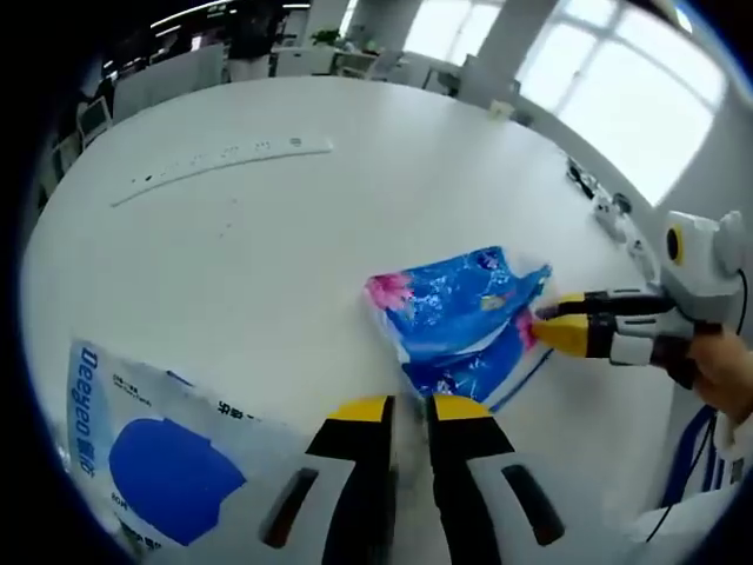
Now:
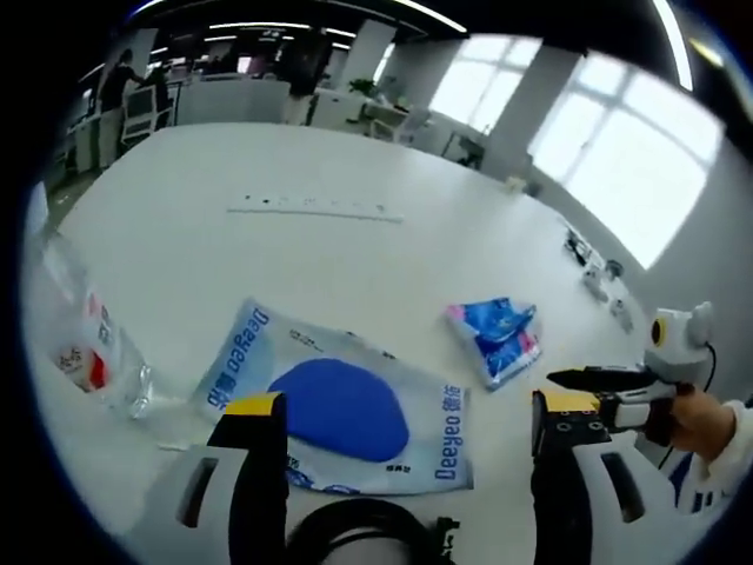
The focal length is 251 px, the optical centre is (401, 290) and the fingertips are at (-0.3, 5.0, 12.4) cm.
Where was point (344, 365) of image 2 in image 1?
[171, 426]
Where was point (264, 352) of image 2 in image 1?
[101, 408]
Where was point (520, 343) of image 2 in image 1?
[520, 334]
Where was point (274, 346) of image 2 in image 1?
[107, 399]
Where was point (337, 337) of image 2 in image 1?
[160, 381]
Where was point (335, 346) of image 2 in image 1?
[161, 395]
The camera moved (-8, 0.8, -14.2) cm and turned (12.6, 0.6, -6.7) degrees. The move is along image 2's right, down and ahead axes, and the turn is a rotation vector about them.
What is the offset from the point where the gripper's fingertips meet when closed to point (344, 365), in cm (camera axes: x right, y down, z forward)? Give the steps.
Match in image 1: (171, 426)
Lens distortion: too large to triangulate
Depth by eye ≈ 19.3 cm
Right of the camera ≈ -4.7 cm
Down from the camera ≈ 6.1 cm
From the fingertips = (right, down, depth) - fingertips = (-4.7, 6.1, 19.3) - (-0.3, 5.0, 12.4) = (-4.4, 1.1, 6.9) cm
Between the fingers? no
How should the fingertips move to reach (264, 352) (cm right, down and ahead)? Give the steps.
Match in image 1: (101, 408)
Lens distortion: too large to triangulate
Depth by eye ≈ 17.1 cm
Right of the camera ≈ -10.8 cm
Down from the camera ≈ 4.9 cm
From the fingertips = (right, down, depth) - fingertips = (-10.8, 4.9, 17.1) - (-0.3, 5.0, 12.4) = (-10.5, -0.1, 4.7) cm
Between the fingers? no
